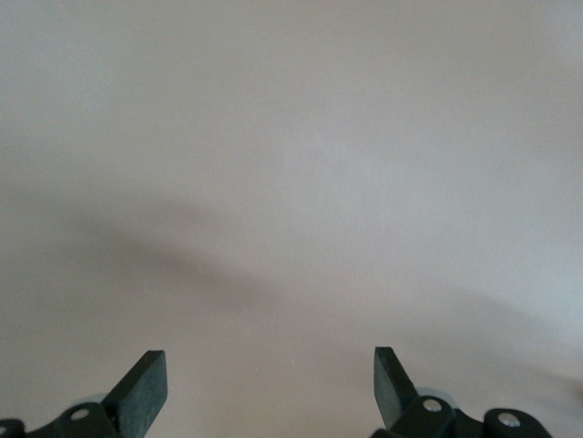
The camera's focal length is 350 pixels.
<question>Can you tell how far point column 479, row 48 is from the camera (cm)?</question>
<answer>37.3</answer>
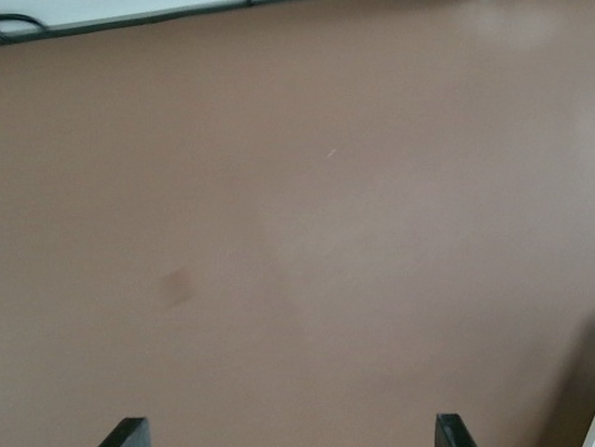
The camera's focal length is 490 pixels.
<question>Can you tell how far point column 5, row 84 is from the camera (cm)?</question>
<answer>48.7</answer>
